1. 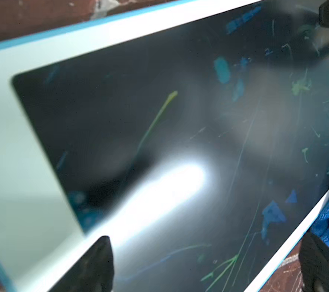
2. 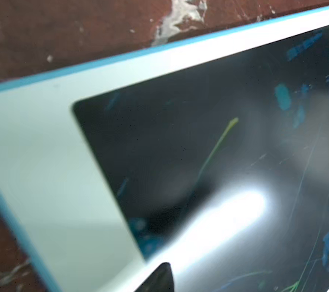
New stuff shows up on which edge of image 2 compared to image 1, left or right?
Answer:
left
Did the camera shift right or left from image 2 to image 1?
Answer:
right
